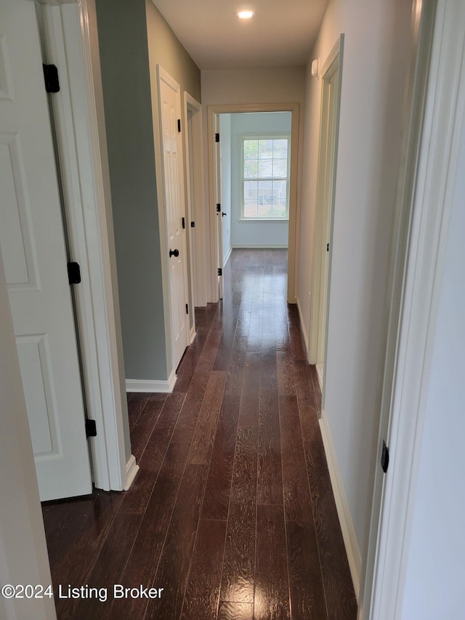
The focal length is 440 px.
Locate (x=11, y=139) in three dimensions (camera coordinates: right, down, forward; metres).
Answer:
(-0.84, -0.65, 1.67)

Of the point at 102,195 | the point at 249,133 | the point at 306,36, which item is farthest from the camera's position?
the point at 249,133

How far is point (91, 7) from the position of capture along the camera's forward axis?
171 centimetres

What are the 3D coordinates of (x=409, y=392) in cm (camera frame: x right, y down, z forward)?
(37, 17, 90)

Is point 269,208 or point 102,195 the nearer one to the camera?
point 102,195

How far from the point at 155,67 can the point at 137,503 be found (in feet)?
8.28

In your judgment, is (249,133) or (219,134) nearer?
(219,134)

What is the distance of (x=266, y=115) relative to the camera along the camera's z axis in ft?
26.4

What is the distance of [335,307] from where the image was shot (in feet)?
7.57

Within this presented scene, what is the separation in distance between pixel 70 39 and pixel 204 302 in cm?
364

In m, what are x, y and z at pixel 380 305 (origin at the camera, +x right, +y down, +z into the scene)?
(0.48, -0.01, 1.42)

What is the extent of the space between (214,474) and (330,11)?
107 inches

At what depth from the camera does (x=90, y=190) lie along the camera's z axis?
179cm

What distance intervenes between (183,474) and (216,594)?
0.72 meters

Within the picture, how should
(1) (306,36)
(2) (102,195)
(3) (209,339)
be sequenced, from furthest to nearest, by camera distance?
1. (3) (209,339)
2. (1) (306,36)
3. (2) (102,195)

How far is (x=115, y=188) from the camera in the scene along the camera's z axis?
111 inches

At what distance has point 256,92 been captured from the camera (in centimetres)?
454

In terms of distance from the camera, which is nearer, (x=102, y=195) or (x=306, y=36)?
(x=102, y=195)

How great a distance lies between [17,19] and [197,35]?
207 centimetres

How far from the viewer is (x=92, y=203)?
1.80 meters

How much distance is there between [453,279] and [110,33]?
2.57 metres

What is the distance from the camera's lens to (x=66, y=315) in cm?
187

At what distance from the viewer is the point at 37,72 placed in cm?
163
